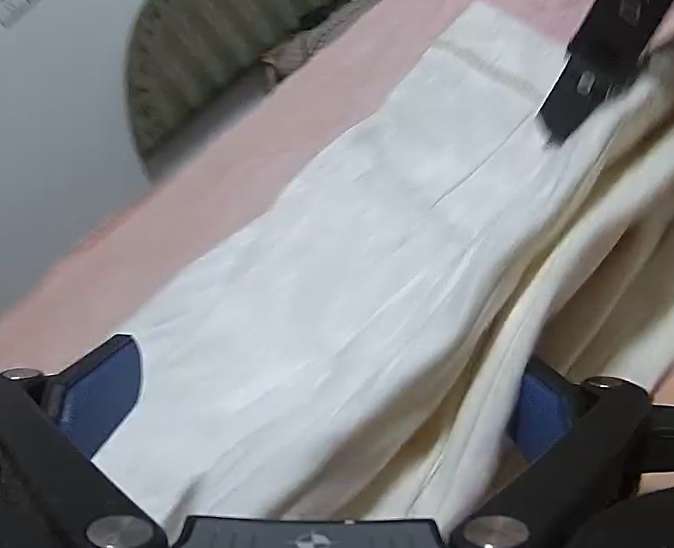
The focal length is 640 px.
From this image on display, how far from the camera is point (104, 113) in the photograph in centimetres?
137.6

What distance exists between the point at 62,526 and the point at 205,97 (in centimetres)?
142.0

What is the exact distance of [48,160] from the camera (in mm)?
1364

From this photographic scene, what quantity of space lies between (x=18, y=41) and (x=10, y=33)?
0.029m

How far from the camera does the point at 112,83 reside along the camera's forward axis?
1.364 meters

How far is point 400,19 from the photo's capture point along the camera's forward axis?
596 mm

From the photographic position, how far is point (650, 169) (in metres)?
0.150

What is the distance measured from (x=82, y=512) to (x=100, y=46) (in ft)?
4.831

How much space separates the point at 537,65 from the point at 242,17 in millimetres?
1284

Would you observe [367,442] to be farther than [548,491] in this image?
Yes

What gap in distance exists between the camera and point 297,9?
1383 millimetres

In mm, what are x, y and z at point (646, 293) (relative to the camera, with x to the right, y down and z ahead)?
(88, 8, 167)

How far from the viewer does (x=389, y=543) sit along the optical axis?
2.55 inches

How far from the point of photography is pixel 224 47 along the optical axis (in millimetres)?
1372

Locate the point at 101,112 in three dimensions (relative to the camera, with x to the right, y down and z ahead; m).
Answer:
(-0.545, -0.364, 1.373)

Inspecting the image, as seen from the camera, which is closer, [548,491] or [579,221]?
[548,491]

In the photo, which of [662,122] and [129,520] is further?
[662,122]

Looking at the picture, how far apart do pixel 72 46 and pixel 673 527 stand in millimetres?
1512

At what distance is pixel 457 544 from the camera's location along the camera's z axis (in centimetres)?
6.5

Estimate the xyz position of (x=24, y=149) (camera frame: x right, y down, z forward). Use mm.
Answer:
(-725, -275, 1340)

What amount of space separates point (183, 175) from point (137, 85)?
828mm
